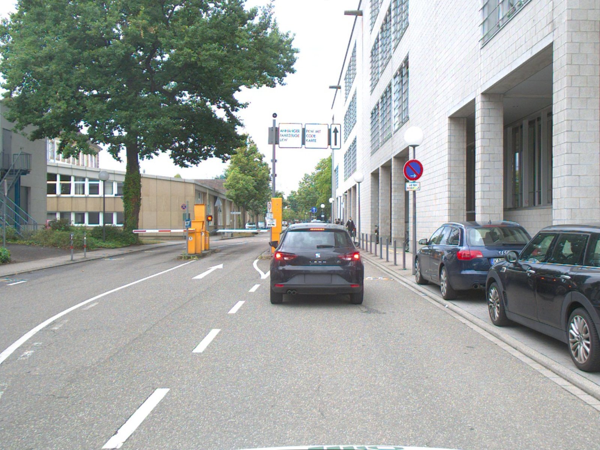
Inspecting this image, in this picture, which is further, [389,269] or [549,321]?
[389,269]

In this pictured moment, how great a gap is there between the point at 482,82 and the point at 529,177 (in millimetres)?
6004

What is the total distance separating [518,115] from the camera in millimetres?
19995

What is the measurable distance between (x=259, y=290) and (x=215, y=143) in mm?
29523

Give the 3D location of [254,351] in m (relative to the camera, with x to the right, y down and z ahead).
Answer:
(-0.54, 1.44, 7.27)

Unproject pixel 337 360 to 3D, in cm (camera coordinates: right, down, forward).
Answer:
(42, 144, 671)

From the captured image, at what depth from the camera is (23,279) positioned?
16993 millimetres

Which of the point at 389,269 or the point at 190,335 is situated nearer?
the point at 190,335

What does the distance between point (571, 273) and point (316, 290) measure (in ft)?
15.6

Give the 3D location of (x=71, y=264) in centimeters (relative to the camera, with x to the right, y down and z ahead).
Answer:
(-836, 138, 2255)

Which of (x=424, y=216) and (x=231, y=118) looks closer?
(x=424, y=216)

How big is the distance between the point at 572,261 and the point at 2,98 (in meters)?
31.6

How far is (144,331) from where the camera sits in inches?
331

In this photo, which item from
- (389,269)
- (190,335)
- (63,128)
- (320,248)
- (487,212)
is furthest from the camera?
(63,128)

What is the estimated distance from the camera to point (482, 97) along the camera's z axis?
1678 centimetres

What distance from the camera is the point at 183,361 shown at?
6.68 meters

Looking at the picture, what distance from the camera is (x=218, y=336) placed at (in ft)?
26.9

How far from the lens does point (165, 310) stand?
34.0ft

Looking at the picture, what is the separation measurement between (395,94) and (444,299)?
22.8 meters

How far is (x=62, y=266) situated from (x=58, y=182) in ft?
116

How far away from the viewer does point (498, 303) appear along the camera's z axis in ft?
29.1

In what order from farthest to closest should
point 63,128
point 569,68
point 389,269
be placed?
point 63,128 > point 389,269 > point 569,68

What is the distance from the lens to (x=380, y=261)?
903 inches
